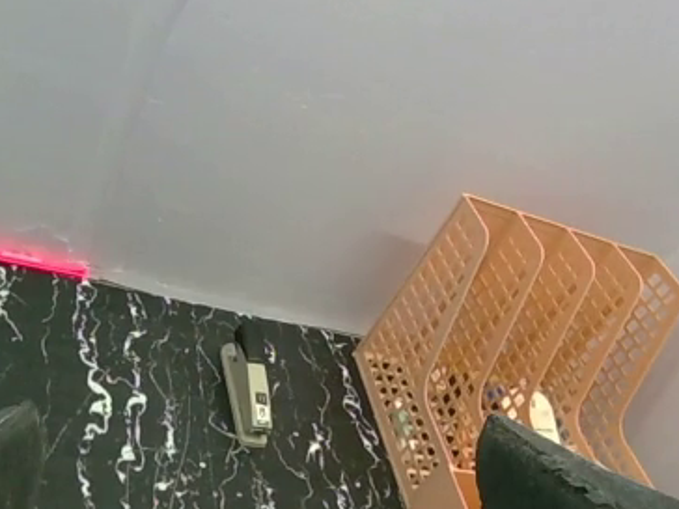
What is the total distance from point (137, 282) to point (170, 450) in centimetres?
25.5

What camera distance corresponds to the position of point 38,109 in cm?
75.6

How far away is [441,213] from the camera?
978 mm

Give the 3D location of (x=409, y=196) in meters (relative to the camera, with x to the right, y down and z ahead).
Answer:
(0.086, -0.071, 0.950)

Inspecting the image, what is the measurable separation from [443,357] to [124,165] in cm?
47.6

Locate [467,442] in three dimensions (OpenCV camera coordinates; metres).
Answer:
(0.170, 0.252, 0.979)

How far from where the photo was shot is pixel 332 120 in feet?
2.812

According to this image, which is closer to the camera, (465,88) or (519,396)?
(465,88)

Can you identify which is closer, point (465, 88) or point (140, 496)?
point (140, 496)

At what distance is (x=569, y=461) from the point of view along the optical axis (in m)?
0.112

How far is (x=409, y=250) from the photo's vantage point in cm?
100.3

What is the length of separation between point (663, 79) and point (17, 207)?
77.7 centimetres

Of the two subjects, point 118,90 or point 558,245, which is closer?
point 118,90

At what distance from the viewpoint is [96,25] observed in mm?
725

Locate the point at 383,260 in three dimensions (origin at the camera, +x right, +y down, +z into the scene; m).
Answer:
(0.057, 0.009, 1.000)

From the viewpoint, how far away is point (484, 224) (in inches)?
33.15

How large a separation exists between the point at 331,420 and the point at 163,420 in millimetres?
219

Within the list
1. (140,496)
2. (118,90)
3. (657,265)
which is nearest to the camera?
(140,496)

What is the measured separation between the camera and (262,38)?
778mm

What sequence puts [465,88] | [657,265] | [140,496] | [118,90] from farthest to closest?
[657,265] → [465,88] → [118,90] → [140,496]

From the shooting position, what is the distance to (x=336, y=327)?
1.029 m

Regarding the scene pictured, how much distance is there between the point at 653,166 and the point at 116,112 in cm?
69.2

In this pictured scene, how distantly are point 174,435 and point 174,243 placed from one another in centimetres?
25.8
